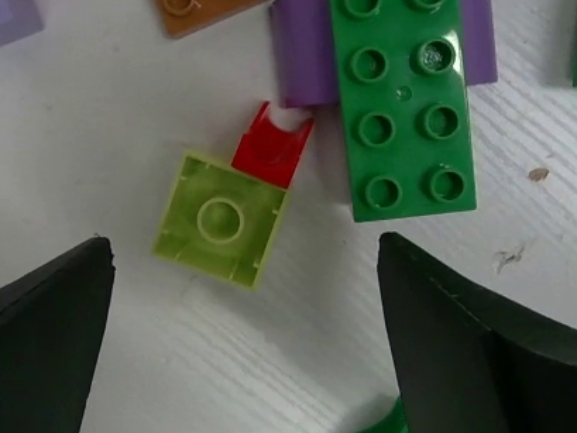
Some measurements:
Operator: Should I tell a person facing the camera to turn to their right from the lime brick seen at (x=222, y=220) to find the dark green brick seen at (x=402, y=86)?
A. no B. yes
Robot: A.
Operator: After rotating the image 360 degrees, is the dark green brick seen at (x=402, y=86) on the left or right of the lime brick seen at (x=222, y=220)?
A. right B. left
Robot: A.
